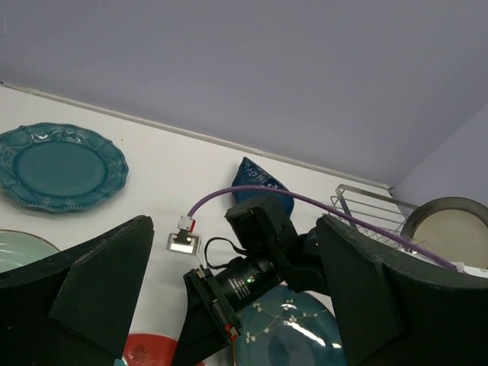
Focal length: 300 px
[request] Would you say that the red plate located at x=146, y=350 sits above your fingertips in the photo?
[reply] no
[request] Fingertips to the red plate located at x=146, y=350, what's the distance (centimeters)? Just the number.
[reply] 30.6
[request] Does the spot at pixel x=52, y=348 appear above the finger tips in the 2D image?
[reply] no
